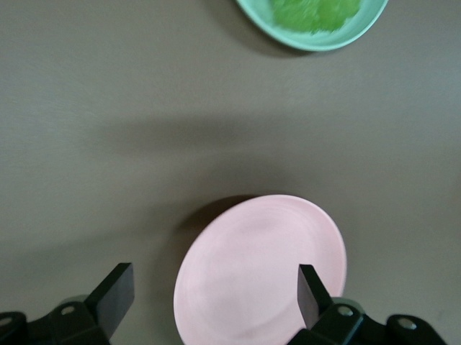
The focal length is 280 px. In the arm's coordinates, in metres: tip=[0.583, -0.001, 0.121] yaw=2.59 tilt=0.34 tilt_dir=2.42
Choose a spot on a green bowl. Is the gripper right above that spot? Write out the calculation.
Green bowl: pixel (322, 41)
Going straight down, the gripper lands at: (182, 222)
Offset right in the picture ≈ 0.150 m
Offset up in the picture ≈ 0.179 m
Picture right, in the arm's axes = (cos(yaw), sin(yaw)) = (cos(2.59), sin(2.59)) = (-0.852, 0.524)
Picture up, in the arm's axes = (-sin(yaw), cos(yaw)) = (-0.524, -0.852)
Move = offset right × picture right + offset up × picture up = 0.150 × (-0.852, 0.524) + 0.179 × (-0.524, -0.852) = (-0.222, -0.074) m
New position = tip + move = (0.583, -0.001) + (-0.222, -0.074) = (0.361, -0.075) m
Length of the move = √((-0.222)² + (-0.074)²) = 0.234 m
Lined up (within 0.02 m)? 0.234 ≥ 0.02, so no
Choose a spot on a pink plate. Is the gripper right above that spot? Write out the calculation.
Pink plate: pixel (235, 298)
Going straight down, the gripper lands at: (182, 222)
Offset right in the picture ≈ 0.055 m
Offset up in the picture ≈ -0.094 m
Picture right, in the arm's axes = (cos(yaw), sin(yaw)) = (cos(2.59), sin(2.59)) = (-0.852, 0.524)
Picture up, in the arm's axes = (-sin(yaw), cos(yaw)) = (-0.524, -0.852)
Move = offset right × picture right + offset up × picture up = 0.055 × (-0.852, 0.524) + (-0.094) × (-0.524, -0.852) = (0.002, 0.109) m
New position = tip + move = (0.583, -0.001) + (0.002, 0.109) = (0.585, 0.108) m
Length of the move = √(0.002² + 0.109²) = 0.109 m
Lined up (within 0.02 m)? 0.109 ≥ 0.02, so no
